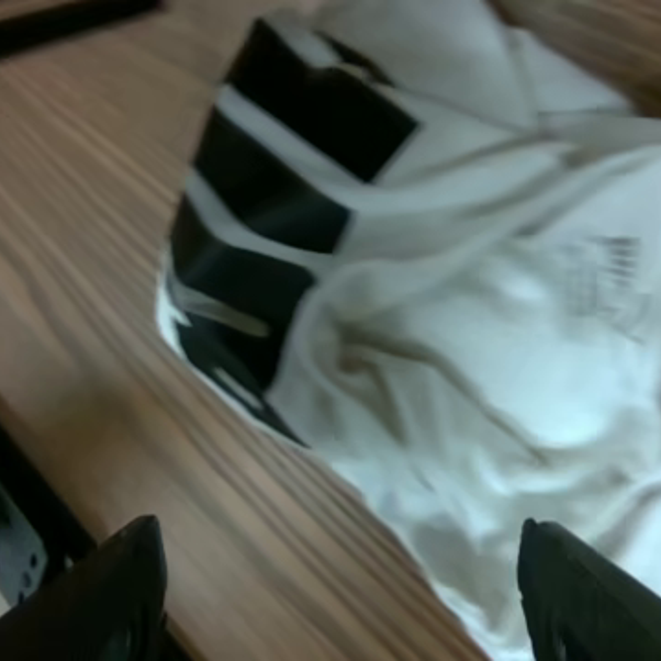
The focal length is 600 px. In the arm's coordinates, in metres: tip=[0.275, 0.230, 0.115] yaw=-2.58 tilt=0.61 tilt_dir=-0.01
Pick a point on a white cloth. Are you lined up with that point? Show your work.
White cloth: at (616, 347)
Going straight down, the gripper lands at: (508, 425)
Offset right in the image ≈ 0.027 m
Offset up in the image ≈ 0.024 m
Image right, in the arm's axes = (cos(yaw), sin(yaw)) = (cos(-2.58), sin(-2.58)) = (-0.846, -0.533)
Image up, in the arm's axes = (-sin(yaw), cos(yaw)) = (0.533, -0.846)
Move = offset right * image right + offset up * image up = 0.027 * (-0.846, -0.533) + 0.024 * (0.533, -0.846) = (-0.010, -0.035) m
New position = tip + move = (0.275, 0.230) + (-0.010, -0.035) = (0.265, 0.195) m
Distance to move = sqrt((-0.010)^2 + (-0.035)^2) = 0.036 m
Lined up (within 0.02 m)? 0.036 >= 0.02, so no
